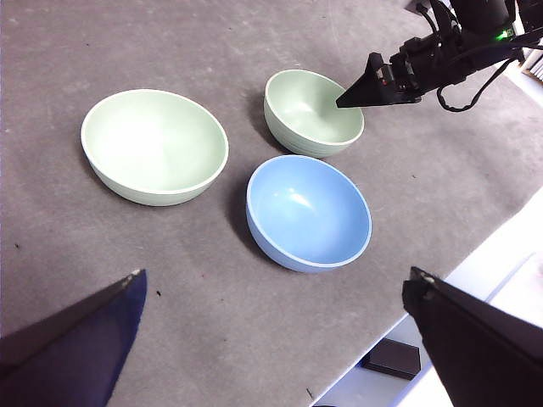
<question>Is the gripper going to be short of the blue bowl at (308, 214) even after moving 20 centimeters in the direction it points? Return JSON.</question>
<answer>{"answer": true}</answer>
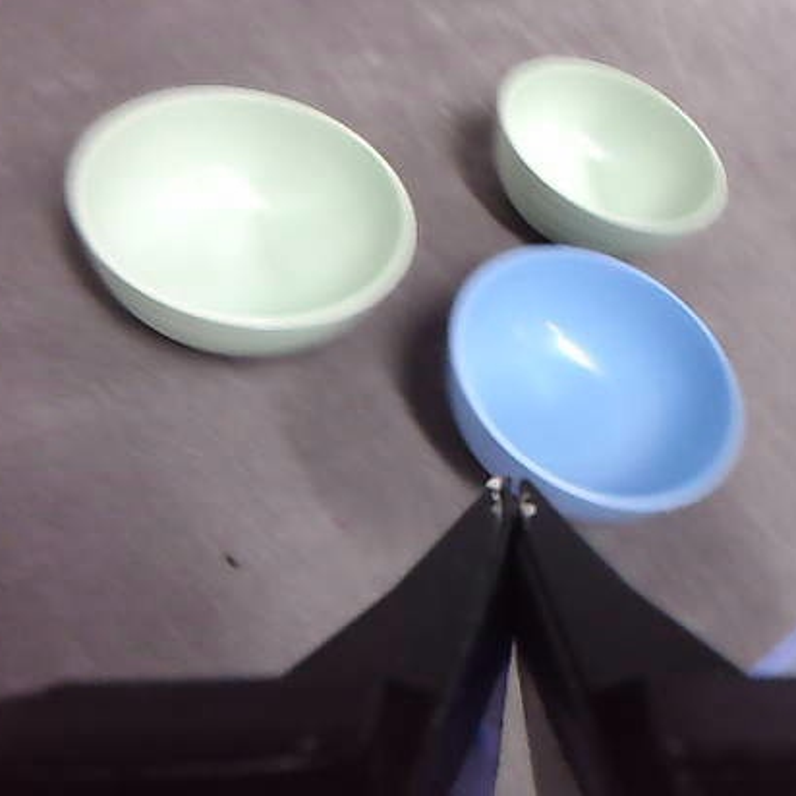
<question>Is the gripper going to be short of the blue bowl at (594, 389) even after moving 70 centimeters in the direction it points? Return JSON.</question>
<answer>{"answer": false}</answer>
